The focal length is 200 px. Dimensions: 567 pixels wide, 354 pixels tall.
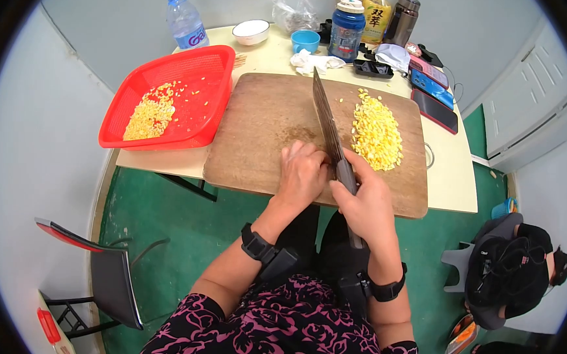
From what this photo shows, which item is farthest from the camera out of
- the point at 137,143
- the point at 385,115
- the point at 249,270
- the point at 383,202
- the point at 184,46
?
the point at 184,46

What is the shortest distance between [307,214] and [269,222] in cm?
28.3

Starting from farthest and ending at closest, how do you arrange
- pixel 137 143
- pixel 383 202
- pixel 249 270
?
1. pixel 137 143
2. pixel 249 270
3. pixel 383 202

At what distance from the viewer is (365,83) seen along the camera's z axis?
45.8 cm

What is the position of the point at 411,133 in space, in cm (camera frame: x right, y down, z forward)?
(28.1, -9.9, 37.2)

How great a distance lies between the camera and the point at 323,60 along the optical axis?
0.46m

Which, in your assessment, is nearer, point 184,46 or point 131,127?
point 131,127

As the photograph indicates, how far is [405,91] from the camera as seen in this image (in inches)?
17.40

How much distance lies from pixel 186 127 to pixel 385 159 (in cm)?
43.7

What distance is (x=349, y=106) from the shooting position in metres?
0.40

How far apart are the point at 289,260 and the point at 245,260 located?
69mm

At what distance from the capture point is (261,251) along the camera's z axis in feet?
0.97

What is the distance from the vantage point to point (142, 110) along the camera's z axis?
44.6cm

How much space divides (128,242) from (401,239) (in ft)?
6.04

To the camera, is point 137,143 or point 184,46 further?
point 184,46

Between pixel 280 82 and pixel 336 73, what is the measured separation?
0.545 feet

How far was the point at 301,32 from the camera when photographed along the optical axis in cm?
47.5

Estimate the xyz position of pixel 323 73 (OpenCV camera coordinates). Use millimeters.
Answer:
(103, -270, 468)

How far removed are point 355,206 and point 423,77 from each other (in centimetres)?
51.9

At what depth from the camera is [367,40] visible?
510 mm

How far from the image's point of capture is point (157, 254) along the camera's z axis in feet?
3.40

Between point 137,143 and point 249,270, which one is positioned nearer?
point 249,270

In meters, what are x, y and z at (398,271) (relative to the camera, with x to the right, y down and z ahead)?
(0.153, 0.126, 0.215)
